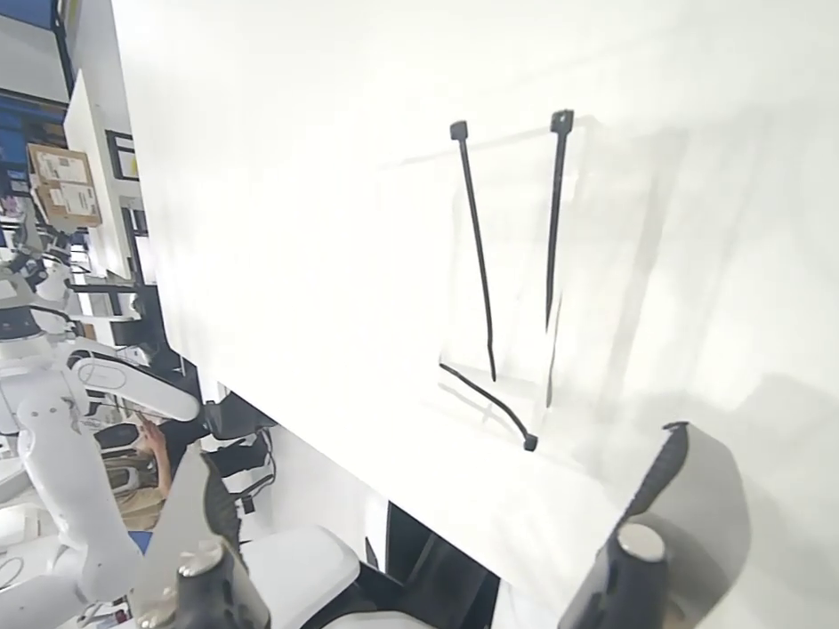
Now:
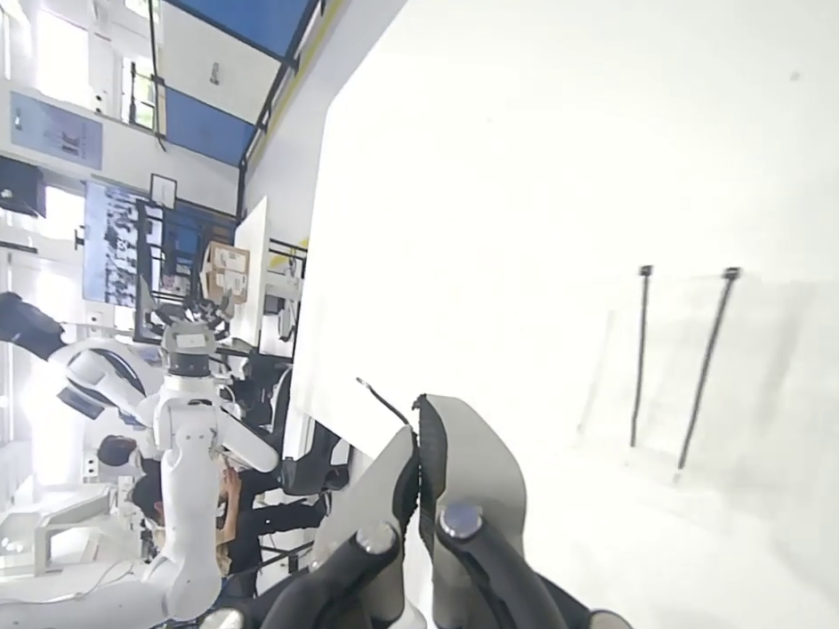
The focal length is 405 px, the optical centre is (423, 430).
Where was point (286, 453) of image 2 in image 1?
[206, 396]
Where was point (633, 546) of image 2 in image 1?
[504, 497]
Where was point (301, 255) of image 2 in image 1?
hidden
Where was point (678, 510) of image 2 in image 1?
[545, 454]
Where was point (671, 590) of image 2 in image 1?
[545, 543]
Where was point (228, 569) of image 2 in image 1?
hidden
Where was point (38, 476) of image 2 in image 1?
out of view
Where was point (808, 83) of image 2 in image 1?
out of view
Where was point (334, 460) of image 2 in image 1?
hidden
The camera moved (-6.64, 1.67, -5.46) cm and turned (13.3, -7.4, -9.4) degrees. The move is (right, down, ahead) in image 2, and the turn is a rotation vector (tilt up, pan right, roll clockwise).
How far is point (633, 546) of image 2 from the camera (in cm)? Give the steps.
Match in image 1: (504, 497)
Lens distortion: small
Without the rotation = (504, 497) rotated by (-13.3, 7.4, 9.4) degrees = (547, 622)
Shift in x = 547 - 633 = -86 px
Pixels from centre = 547 - 423 = 124 px
Depth = (focal length * move right - pixels from centre * move ahead) / shift = (405 * (-6.64) - 124 * (-5.46)) / (-86) = (-2689.2 - (-677.04)) / (-86) = -2012.16 / (-86) = 23.4 cm
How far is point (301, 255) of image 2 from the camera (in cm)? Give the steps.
Match in image 1: hidden, so can't triangulate
Depth by eye ~ 251.6 cm
